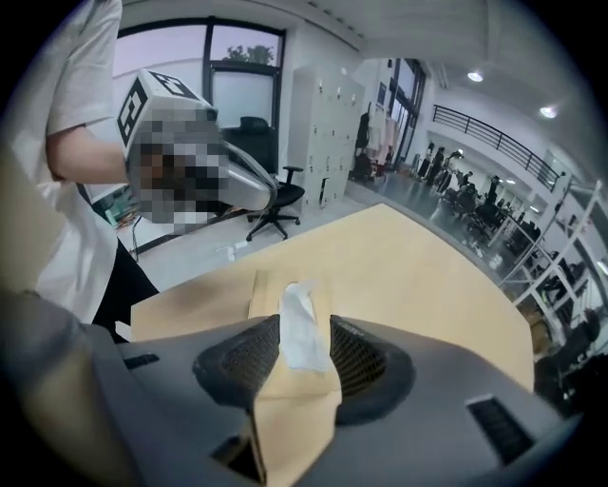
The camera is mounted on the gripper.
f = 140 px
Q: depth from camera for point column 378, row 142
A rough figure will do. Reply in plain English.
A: I'd say 2.0 m.
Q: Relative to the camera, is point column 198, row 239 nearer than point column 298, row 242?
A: no
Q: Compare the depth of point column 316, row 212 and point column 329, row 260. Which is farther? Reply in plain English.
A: Point column 316, row 212, I'd say.
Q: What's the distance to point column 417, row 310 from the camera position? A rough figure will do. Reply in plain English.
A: I'd say 0.3 m.
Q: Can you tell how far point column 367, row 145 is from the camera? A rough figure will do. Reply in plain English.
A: 2.1 m.
